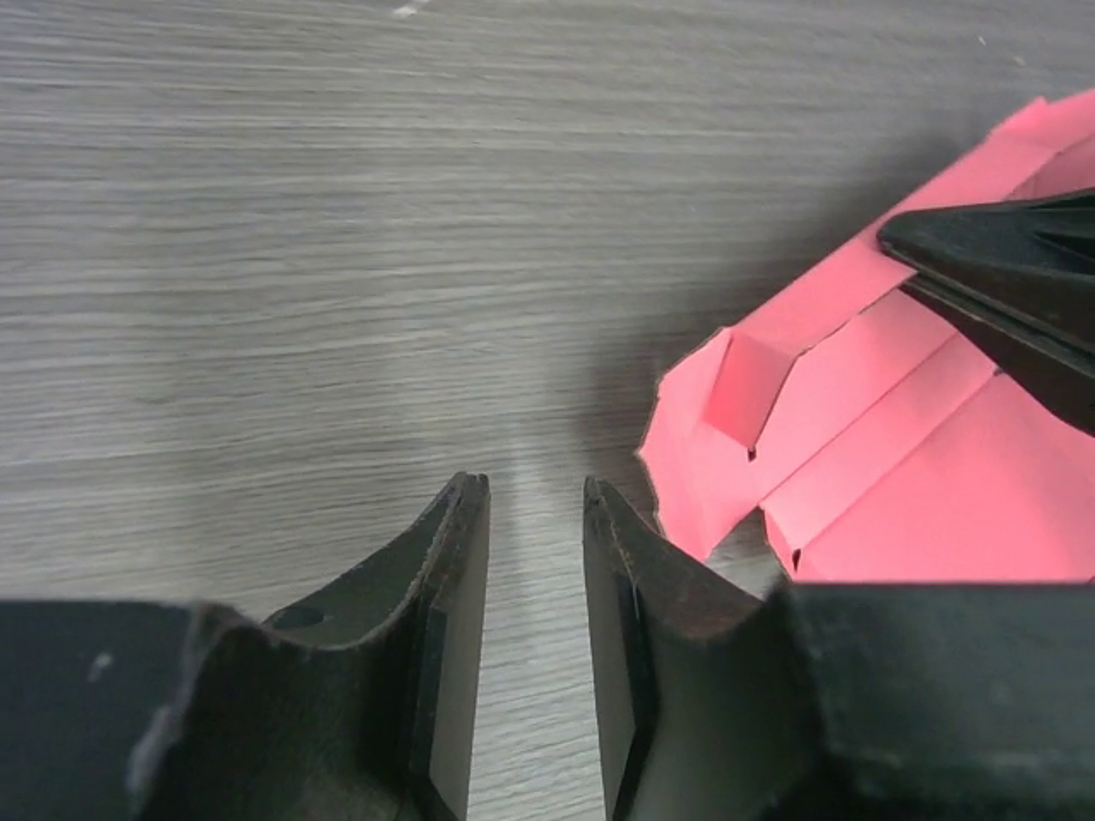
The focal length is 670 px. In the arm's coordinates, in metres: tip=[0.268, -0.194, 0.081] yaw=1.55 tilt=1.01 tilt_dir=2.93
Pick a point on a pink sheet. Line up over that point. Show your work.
Pink sheet: at (890, 479)
Going straight down, the gripper lands at: (476, 492)
Offset right in the image: about 0.158 m
Offset up in the image: about 0.004 m
Image right, in the arm's axes = (cos(yaw), sin(yaw)) = (cos(1.55), sin(1.55)) = (0.021, 1.000)
Image up, in the arm's axes = (-sin(yaw), cos(yaw)) = (-1.000, 0.021)
Move = offset right * image right + offset up * image up = 0.158 * (0.021, 1.000) + 0.004 * (-1.000, 0.021) = (-0.001, 0.158) m
New position = tip + move = (0.268, -0.194) + (-0.001, 0.158) = (0.267, -0.036) m
Distance to move = sqrt((-0.001)^2 + 0.158^2) = 0.158 m
Lined up already (within 0.02 m)? 0.158 >= 0.02, so no
